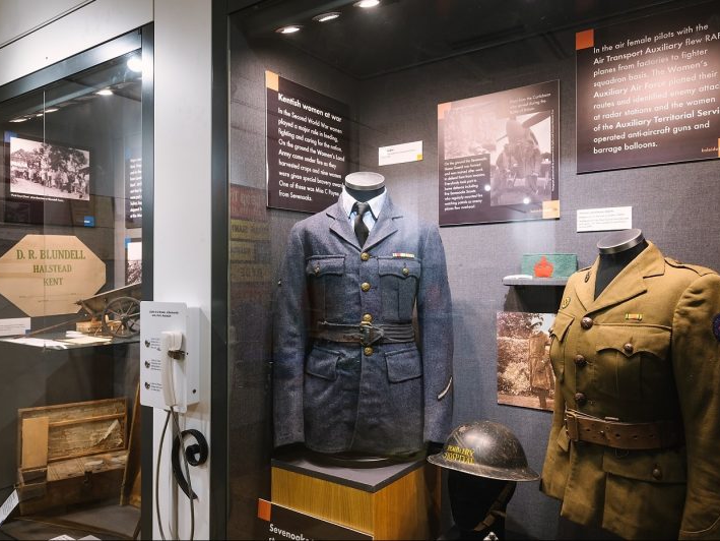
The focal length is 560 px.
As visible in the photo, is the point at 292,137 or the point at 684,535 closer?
the point at 684,535

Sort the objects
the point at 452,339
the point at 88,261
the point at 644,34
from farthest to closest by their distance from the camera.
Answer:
the point at 88,261, the point at 452,339, the point at 644,34

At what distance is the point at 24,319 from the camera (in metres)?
2.59

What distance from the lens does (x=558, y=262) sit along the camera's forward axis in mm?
1516

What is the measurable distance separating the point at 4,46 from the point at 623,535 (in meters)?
3.01

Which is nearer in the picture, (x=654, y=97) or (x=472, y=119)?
(x=654, y=97)

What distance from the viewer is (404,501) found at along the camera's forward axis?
5.24 feet

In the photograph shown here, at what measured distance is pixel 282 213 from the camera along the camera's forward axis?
180cm

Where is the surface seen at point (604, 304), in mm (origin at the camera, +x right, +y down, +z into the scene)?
(591, 82, 1359)

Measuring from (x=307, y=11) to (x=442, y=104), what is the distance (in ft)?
1.58

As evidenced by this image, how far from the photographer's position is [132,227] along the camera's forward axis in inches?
82.7

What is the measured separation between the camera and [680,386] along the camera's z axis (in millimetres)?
1209

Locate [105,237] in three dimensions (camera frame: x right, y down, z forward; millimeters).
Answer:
(-1024, -133, 2263)

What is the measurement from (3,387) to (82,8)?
1756 mm

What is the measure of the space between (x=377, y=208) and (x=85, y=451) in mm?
1725

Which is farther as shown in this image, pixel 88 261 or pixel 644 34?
pixel 88 261

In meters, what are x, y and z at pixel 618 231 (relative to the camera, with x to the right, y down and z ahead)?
(0.67, -0.10, 1.45)

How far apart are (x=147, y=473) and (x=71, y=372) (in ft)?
2.77

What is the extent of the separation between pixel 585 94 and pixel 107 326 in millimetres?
1930

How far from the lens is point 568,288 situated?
1.48 m

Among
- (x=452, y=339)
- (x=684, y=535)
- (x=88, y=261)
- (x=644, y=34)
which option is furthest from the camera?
(x=88, y=261)

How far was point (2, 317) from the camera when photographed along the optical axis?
2.66 m

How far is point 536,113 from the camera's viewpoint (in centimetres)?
153
